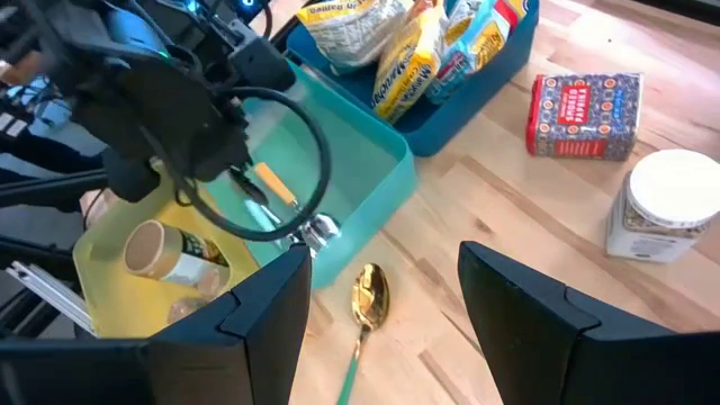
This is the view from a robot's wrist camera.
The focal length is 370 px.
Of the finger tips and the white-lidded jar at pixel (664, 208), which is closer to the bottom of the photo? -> the finger tips
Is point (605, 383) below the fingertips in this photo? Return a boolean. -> true
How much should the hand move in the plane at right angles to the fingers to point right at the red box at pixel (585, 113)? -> 18.1 centimeters to the right / 1.7 centimeters up
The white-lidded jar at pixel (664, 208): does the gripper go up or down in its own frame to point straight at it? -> down
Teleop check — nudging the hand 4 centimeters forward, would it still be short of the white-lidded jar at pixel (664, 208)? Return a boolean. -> true
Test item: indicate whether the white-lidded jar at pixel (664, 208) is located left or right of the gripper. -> right
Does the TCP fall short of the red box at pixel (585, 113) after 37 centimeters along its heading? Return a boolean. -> false
